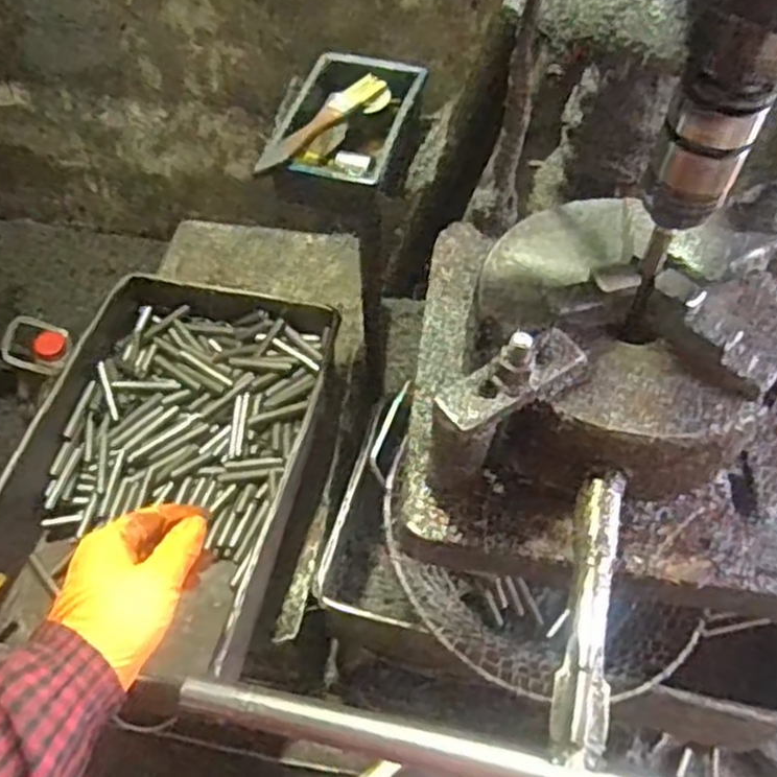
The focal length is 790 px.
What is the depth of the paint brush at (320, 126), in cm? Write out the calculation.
Edges: (253, 168), (390, 90)
Actual span parallel to the image plane ~ 12.9 cm
Span in the image = sqrt((390 - 253)**2 + (168 - 90)**2) = 158 px
Distance = focal length * actual span / span in the image = 790 * 12.9 / 158 = 64.5 cm
